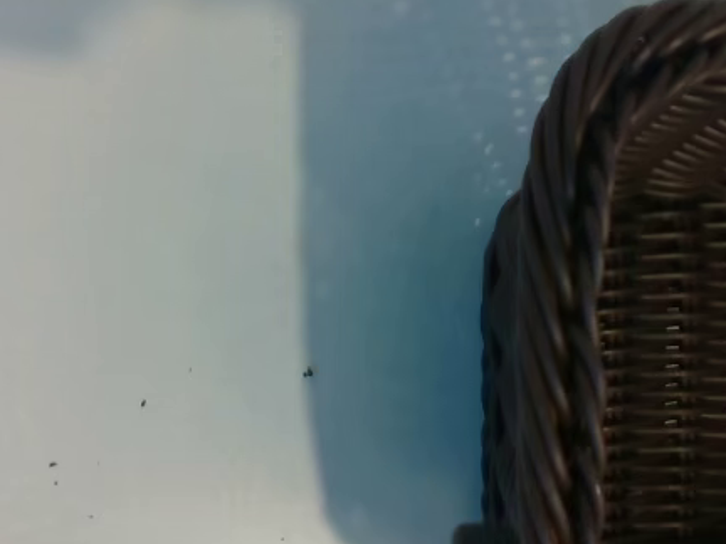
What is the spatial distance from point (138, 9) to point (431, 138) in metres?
0.073

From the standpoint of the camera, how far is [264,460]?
0.208 meters

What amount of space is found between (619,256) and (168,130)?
4.48 inches

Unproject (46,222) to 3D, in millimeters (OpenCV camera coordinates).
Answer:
(-70, -11, 194)

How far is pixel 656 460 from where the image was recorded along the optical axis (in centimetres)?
22.0

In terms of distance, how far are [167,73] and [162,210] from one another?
3.1 cm

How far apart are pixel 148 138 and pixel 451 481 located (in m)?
0.115

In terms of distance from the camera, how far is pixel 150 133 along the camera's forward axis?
0.647ft

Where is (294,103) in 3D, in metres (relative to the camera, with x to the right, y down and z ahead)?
(-0.016, -0.039, 0.205)

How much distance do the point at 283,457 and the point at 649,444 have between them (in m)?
0.093

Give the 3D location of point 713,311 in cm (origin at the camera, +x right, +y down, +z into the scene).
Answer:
(9.0, 1.0, 22.2)

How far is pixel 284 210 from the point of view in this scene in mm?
205

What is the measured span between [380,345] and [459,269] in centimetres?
2.7

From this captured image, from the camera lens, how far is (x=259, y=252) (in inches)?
8.02

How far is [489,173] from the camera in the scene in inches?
8.54

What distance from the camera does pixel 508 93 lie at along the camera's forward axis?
0.711 feet

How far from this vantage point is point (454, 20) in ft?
0.696

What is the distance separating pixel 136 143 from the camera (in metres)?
0.197
